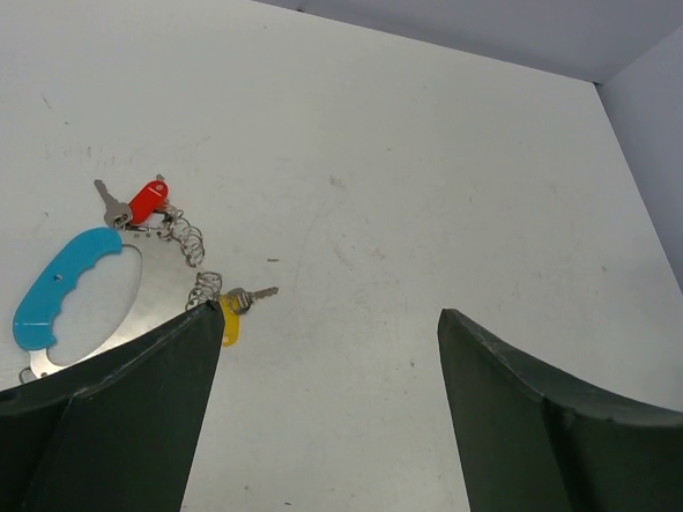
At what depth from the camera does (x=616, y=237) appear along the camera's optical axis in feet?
2.41

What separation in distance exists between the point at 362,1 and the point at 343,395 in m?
0.52

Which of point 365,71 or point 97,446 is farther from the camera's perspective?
point 365,71

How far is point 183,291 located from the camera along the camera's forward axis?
0.41 meters

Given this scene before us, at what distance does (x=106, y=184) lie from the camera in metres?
0.42

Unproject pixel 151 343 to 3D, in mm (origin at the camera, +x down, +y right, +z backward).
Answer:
(21, -44, -105)

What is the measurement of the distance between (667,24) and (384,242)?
0.69m

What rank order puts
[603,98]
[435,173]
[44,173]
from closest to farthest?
1. [44,173]
2. [435,173]
3. [603,98]

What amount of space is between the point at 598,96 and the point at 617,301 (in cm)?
43.6

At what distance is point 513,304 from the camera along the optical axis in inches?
22.90

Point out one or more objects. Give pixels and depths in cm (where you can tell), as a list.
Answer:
- tabletop (461, 143): 65.3 cm
- red key (147, 200): 41.9 cm
- yellow key (228, 319)

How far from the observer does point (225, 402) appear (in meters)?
0.39

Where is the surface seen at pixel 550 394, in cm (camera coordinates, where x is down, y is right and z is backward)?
(2.4, 3.6, -7.8)

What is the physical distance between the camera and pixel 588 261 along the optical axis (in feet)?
2.23

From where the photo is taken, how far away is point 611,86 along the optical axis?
0.90 meters

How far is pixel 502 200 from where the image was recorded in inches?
25.43

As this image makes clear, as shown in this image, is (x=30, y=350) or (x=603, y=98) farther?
(x=603, y=98)

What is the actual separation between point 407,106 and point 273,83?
19.3 cm
